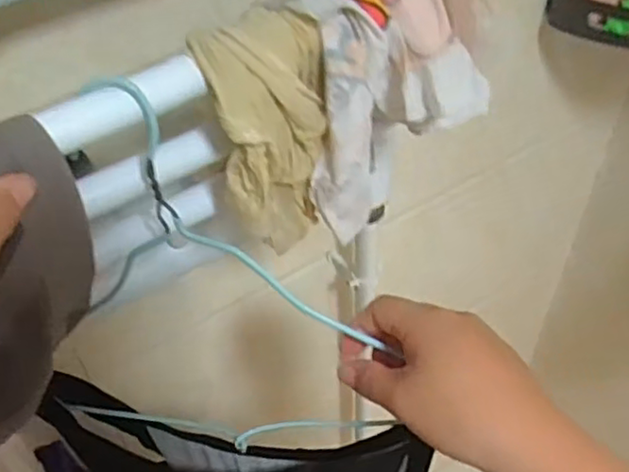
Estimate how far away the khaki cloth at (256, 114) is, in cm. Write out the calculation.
Edge pixels: (247, 9), (308, 233)
Physical span ~ 13.1 cm
Apparent span = sqrt((308 - 247)**2 + (233 - 9)**2) = 232 px
Focal length ~ 650 px
Distance = focal length * physical span / apparent span = 650 * 13.1 / 232 = 36.7 cm
